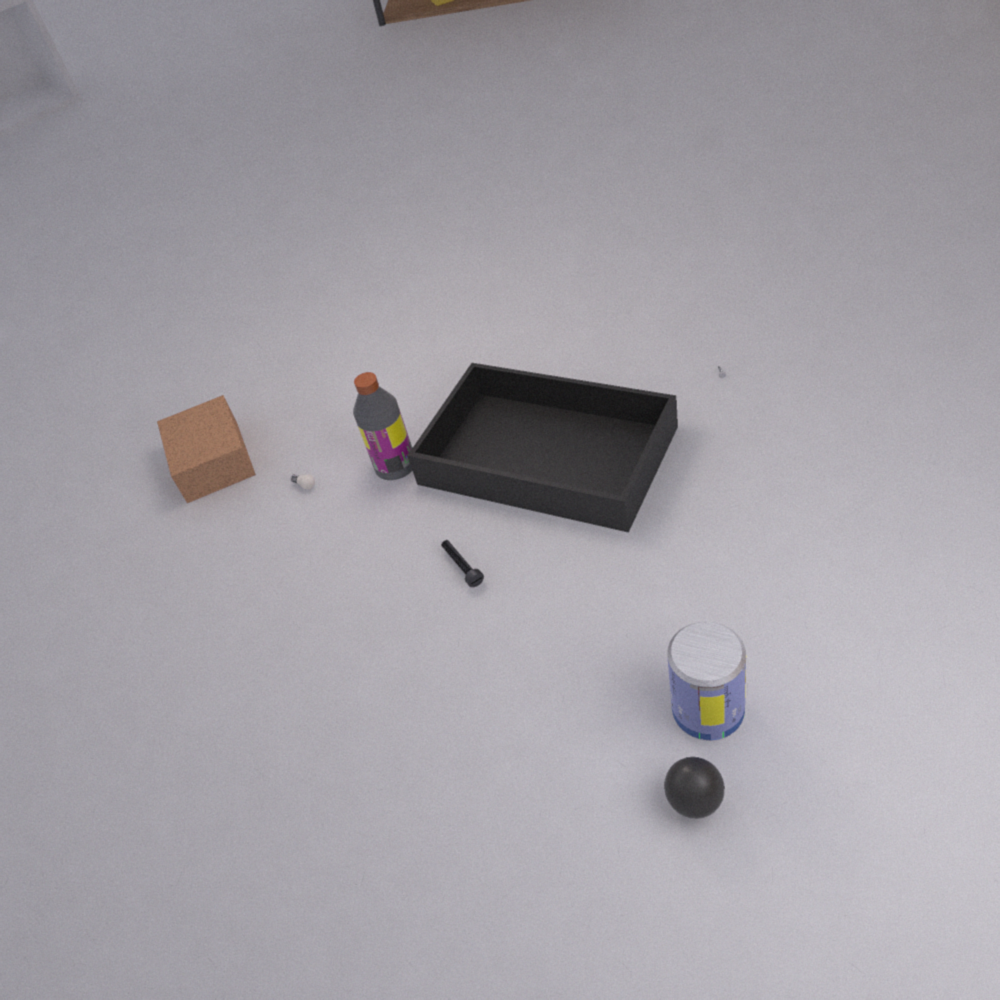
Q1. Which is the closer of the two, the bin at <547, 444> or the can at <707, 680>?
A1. can

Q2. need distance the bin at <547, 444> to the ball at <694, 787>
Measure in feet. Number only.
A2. 1.8

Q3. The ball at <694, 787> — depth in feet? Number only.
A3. 2.9

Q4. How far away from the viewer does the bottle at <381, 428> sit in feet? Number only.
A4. 4.1

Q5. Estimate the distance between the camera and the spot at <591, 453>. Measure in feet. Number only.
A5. 4.2

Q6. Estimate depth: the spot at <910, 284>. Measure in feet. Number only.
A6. 4.6

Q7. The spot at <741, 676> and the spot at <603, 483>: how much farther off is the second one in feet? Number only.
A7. 1.1

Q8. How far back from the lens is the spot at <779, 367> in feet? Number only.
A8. 4.4

